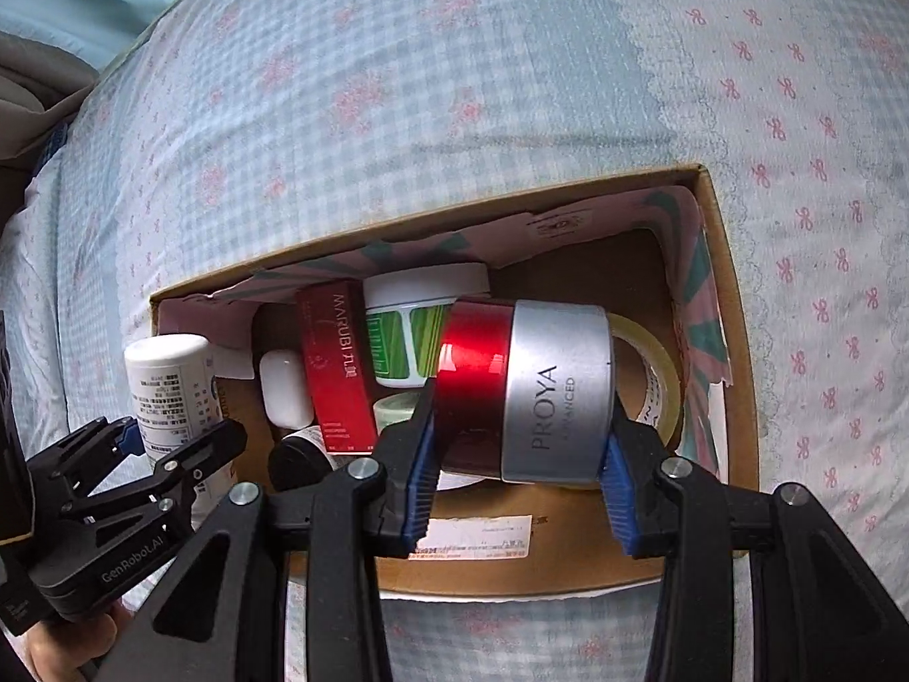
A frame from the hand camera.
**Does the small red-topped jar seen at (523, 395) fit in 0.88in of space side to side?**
no

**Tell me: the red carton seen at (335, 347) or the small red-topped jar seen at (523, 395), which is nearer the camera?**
the small red-topped jar

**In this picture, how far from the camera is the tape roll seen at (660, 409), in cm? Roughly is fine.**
19cm

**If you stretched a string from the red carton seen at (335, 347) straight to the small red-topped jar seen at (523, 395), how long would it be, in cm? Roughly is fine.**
16cm

